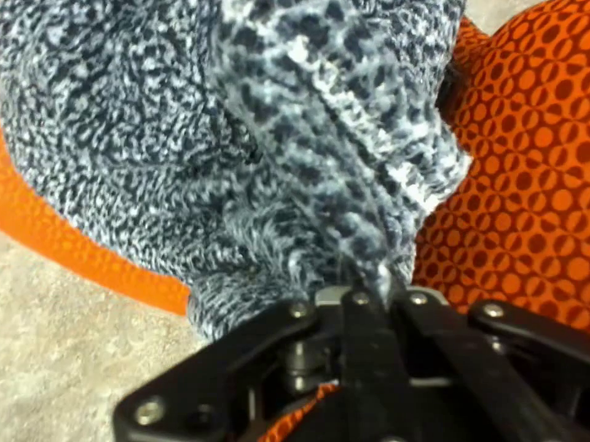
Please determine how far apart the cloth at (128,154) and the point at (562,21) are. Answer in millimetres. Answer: Approximately 315 mm.
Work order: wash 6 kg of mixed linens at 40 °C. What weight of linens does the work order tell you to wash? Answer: The work order says to wash 6 kg of linens.
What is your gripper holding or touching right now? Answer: My gripper is pinching the fuzzy, speckled dark-and-white fabric.
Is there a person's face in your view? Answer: No, there isn't.
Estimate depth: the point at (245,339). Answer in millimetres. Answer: Approximately 107 mm.
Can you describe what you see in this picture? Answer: A black gripper reaches into a fuzzy, speckled dark-and-white fabric lying over a patterned orange item on a beige speckled surface.
